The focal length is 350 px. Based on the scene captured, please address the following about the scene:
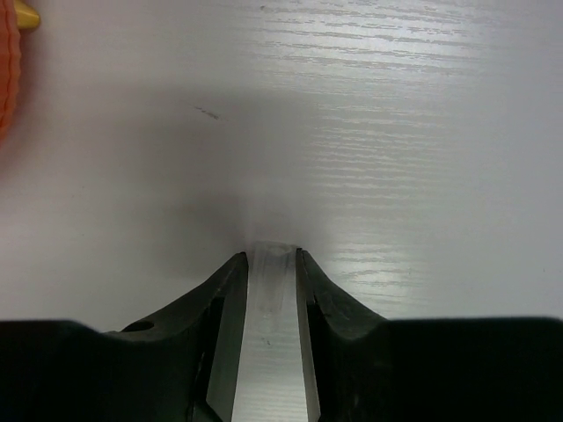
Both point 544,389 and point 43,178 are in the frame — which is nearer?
point 544,389

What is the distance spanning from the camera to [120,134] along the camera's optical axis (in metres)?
0.134

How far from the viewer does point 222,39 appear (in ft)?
0.409

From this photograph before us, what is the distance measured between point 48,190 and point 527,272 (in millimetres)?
213

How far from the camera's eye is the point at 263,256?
0.153 m

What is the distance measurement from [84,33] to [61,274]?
0.329 ft

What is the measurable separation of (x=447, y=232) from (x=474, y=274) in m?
0.027

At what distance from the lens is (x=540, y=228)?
0.500ft

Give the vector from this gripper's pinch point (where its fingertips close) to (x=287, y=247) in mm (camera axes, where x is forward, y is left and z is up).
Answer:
(3, -7, 4)

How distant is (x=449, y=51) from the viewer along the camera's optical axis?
0.128m

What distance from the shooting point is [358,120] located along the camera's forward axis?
0.135 meters

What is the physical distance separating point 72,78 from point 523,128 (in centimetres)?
17.6

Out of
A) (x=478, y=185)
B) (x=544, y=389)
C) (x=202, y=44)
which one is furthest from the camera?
(x=478, y=185)

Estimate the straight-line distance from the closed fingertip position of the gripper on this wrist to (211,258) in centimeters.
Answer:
2.6

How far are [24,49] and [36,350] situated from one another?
0.445 feet

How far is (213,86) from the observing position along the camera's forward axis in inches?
5.11

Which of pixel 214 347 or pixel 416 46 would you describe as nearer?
pixel 214 347

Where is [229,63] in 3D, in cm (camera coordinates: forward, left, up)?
(12.7, 2.0, 5.5)

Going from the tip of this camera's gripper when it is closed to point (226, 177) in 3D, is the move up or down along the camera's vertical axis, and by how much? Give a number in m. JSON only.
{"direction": "up", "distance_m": 0.034}

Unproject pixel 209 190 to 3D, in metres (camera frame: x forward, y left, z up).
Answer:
(0.143, 0.030, 0.010)

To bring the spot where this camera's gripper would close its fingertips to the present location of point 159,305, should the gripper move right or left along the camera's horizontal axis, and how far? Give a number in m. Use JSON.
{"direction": "left", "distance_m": 0.052}

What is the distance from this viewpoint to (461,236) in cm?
15.3

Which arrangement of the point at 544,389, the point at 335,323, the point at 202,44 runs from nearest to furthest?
the point at 544,389
the point at 335,323
the point at 202,44

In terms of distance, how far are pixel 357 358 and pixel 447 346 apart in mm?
11

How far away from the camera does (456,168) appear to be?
14.3 cm

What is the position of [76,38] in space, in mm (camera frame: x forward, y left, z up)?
(123, 74, 63)

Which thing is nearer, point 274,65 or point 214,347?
point 214,347
